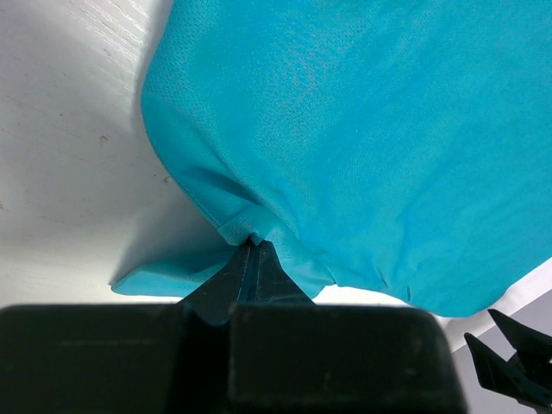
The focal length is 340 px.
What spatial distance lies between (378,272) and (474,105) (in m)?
0.153

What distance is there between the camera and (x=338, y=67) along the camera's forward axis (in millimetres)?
150

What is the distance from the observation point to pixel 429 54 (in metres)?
0.163

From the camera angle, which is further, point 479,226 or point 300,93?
point 479,226

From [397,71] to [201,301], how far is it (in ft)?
0.471

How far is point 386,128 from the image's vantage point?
187 millimetres

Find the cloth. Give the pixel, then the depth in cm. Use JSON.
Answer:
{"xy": [345, 129], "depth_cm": 17.7}

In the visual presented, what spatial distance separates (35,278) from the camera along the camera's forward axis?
0.575 ft

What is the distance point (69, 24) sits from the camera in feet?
0.353

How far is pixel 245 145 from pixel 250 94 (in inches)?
0.97

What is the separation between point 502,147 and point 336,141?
143mm

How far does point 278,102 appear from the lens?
152mm

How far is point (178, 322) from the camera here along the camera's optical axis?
0.039 meters

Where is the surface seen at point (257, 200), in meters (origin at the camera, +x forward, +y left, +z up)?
(0.183, 0.006, 0.005)

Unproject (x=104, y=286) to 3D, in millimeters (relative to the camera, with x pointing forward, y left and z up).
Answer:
(197, 97, -45)

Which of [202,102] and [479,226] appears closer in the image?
[202,102]

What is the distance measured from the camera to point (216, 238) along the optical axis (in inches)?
7.96

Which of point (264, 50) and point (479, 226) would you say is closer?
point (264, 50)
